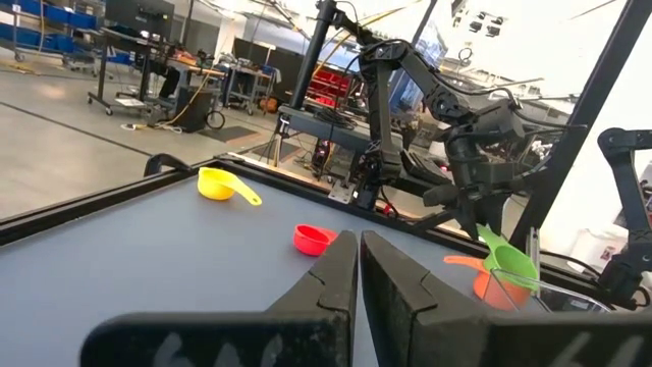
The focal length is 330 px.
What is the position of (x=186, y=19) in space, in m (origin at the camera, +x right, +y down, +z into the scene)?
(-1.962, -2.308, 4.523)

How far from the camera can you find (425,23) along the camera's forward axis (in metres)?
0.939

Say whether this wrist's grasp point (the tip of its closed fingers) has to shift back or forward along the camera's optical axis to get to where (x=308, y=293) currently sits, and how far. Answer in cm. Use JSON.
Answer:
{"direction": "back", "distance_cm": 4.5}

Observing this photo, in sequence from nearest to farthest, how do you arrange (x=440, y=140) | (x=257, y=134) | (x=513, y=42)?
(x=440, y=140) → (x=513, y=42) → (x=257, y=134)

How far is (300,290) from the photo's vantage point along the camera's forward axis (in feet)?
0.217

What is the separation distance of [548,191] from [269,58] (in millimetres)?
5035

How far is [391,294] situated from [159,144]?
415.6 centimetres

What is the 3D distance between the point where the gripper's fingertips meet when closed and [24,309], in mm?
336

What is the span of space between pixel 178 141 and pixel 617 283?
4.196m

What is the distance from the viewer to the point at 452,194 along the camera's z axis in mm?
571

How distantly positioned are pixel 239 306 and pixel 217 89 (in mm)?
4857

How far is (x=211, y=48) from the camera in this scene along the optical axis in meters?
4.830

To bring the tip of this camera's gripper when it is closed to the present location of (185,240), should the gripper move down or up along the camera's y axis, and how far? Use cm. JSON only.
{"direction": "down", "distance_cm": 5.5}

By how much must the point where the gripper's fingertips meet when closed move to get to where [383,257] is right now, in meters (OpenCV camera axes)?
(0.004, -0.001, -0.026)

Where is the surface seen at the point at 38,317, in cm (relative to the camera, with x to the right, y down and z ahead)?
(-24.9, 11.2, 28.0)

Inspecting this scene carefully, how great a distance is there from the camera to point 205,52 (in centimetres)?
482.2

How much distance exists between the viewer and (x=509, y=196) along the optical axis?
1.911ft

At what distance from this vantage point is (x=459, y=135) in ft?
1.938

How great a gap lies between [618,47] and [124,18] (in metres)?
4.825

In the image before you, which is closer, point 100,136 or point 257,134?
point 100,136

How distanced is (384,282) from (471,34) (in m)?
4.688

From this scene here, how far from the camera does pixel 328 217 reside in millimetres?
708

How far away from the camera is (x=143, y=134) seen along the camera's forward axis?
12.634 ft

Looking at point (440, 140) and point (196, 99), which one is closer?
point (440, 140)

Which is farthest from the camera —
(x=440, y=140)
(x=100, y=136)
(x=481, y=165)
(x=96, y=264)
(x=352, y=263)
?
(x=100, y=136)

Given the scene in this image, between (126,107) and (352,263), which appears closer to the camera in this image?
(352,263)

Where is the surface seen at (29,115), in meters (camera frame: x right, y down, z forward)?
(-3.044, -0.723, 3.315)
